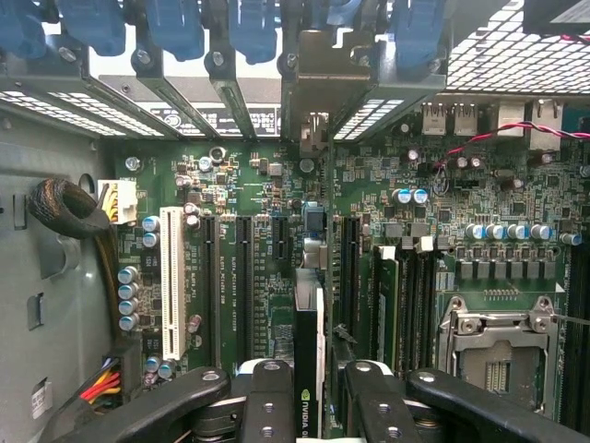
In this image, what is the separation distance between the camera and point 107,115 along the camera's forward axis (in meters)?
0.149

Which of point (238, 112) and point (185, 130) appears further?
point (185, 130)

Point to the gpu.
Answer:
(310, 355)

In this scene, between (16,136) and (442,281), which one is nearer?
(16,136)

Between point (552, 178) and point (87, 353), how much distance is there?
28.5 cm

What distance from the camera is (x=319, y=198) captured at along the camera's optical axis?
0.213 meters

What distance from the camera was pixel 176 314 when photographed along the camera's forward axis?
0.662 feet

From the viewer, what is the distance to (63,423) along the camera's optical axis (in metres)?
0.157

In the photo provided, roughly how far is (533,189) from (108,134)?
245 mm

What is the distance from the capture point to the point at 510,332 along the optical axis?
21.9 centimetres

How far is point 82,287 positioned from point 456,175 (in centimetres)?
21.7

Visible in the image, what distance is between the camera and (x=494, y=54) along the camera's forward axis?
0.427ft

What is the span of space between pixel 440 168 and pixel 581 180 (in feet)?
0.306

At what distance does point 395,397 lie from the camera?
0.090 metres

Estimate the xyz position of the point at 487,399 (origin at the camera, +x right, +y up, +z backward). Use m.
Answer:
(0.048, -0.043, -0.089)

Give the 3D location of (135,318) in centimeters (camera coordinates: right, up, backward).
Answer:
(-9.2, -5.4, -21.0)

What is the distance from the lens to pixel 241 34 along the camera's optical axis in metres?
0.089
